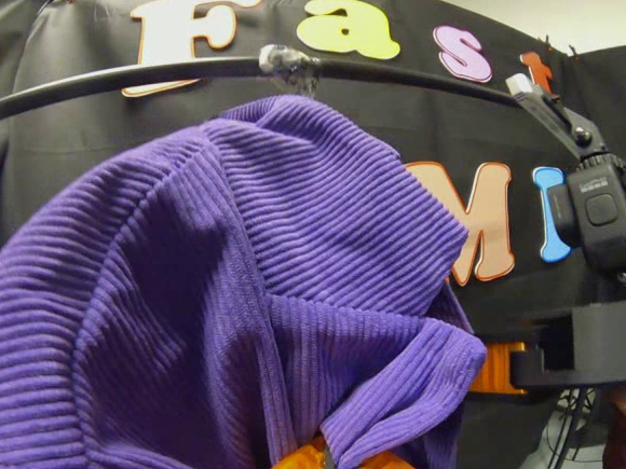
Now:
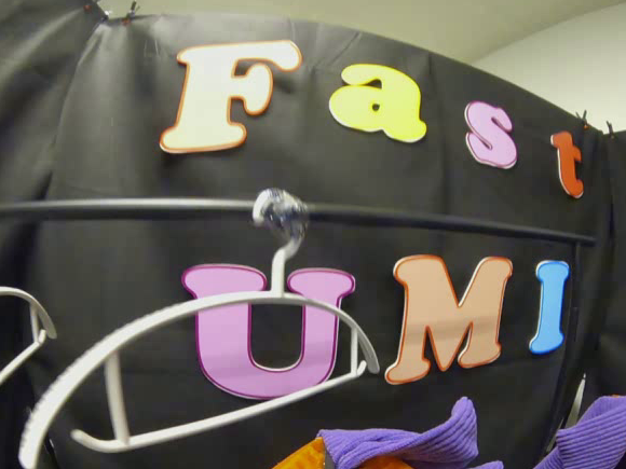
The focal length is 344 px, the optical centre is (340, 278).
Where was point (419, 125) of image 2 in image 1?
[392, 45]
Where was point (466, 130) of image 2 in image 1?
[438, 50]
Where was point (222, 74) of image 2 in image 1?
[182, 19]
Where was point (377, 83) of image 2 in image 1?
[342, 12]
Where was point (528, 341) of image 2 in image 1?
[538, 249]
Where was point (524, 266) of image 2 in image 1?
[520, 172]
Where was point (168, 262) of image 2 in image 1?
hidden
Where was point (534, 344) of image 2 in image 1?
[545, 252]
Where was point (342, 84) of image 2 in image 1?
[307, 15]
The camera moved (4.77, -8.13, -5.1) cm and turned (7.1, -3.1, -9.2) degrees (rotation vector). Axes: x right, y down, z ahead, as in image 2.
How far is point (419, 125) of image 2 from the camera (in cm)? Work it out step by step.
In image 1: (392, 45)
Lens distortion: too large to triangulate
Depth ~ 68.3 cm
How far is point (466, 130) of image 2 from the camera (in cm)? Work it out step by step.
In image 1: (438, 50)
Lens distortion: too large to triangulate
Depth ~ 72.3 cm
